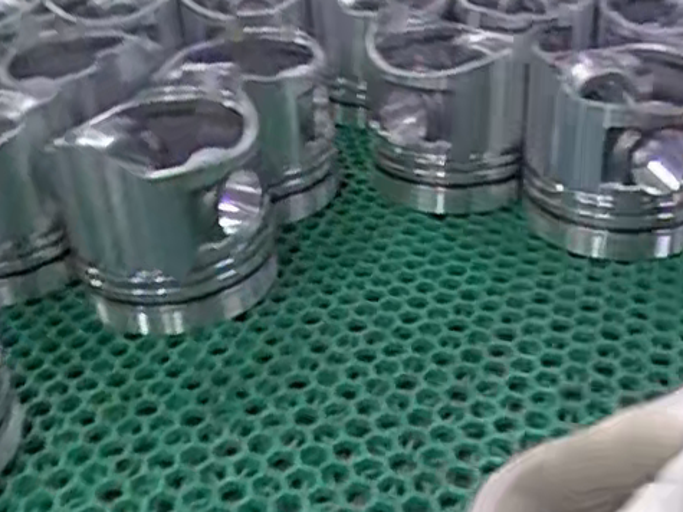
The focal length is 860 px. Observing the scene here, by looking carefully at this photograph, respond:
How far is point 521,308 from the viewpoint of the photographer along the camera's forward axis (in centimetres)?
38.0

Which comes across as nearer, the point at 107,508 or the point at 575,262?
the point at 107,508

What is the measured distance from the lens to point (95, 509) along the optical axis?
11.62 inches

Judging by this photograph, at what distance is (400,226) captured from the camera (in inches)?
17.35

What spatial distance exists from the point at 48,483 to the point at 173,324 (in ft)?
0.325

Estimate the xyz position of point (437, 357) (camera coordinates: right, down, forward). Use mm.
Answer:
(40, 42, 354)

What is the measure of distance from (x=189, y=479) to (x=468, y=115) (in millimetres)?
219

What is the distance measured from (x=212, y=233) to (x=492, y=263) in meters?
0.135

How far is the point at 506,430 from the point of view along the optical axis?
0.318m

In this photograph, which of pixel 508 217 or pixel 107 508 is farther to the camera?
pixel 508 217

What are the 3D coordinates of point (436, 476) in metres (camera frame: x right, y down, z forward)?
(0.033, 0.077, 0.300)

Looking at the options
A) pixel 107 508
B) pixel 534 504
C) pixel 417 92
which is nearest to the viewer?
pixel 534 504

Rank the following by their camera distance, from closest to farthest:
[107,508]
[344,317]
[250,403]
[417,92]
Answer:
[107,508], [250,403], [344,317], [417,92]

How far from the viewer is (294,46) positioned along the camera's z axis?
463mm

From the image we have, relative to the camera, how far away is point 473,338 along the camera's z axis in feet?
1.190

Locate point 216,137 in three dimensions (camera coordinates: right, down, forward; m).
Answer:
(-0.060, -0.057, 0.417)

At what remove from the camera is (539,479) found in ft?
0.606

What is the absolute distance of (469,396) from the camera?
13.18 inches

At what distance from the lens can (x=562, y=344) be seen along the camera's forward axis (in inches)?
14.04

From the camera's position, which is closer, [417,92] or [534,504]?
[534,504]

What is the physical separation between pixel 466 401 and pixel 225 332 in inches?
4.28

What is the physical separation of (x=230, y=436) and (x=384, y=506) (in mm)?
66

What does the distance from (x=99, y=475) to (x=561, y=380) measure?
17.7 centimetres
